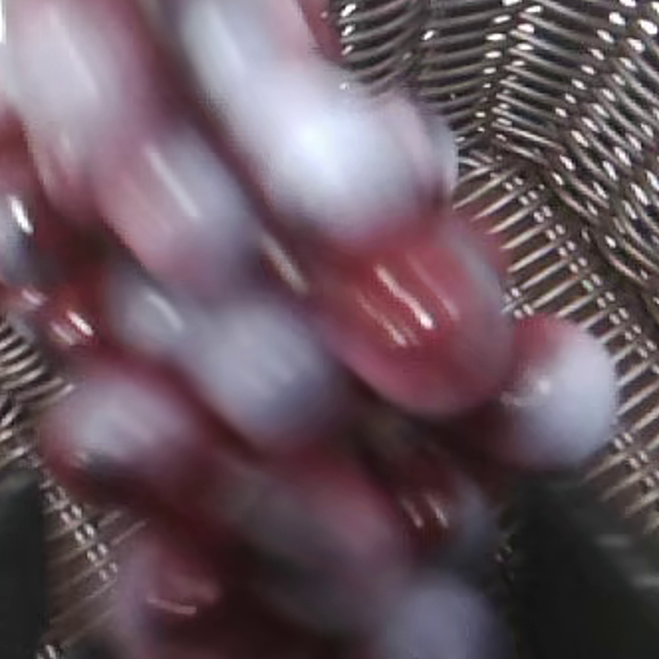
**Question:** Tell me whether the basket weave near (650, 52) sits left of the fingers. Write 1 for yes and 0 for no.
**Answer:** 0

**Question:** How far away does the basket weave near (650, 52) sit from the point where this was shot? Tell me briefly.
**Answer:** I'd estimate 22.3 cm.

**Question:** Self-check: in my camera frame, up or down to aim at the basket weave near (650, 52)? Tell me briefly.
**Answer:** Up in the wrist-cam view.

